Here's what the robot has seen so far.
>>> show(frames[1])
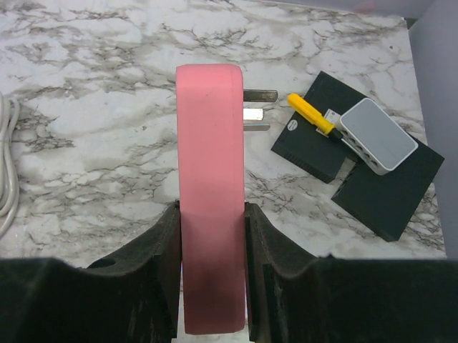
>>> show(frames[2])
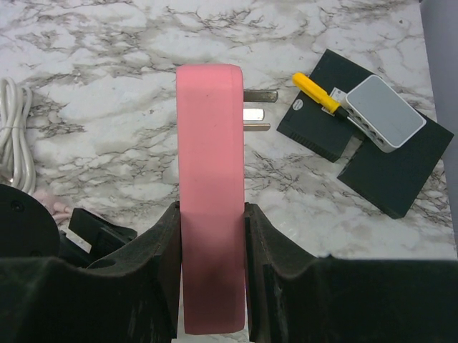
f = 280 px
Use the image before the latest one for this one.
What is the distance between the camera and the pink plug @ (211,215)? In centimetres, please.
12.6 centimetres
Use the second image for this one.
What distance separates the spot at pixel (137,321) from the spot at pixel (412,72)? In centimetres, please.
56.6 centimetres
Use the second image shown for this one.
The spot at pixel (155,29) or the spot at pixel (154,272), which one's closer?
The spot at pixel (154,272)
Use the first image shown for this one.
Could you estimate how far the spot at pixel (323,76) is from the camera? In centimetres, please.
45.4 centimetres
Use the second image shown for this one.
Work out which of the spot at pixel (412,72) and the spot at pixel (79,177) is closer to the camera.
The spot at pixel (79,177)
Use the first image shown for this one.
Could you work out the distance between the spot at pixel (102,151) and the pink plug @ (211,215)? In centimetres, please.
34.3 centimetres
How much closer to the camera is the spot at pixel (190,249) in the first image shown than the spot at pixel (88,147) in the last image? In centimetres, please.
29.0 centimetres
